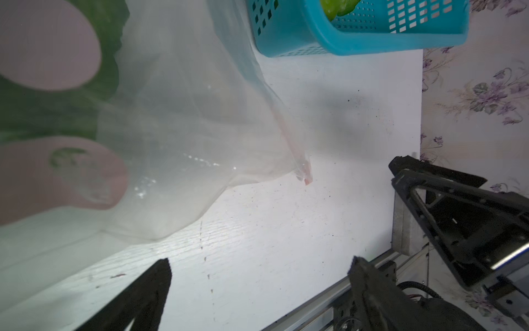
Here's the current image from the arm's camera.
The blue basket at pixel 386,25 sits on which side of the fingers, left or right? right
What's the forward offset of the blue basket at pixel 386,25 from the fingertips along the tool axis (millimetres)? 337 millimetres
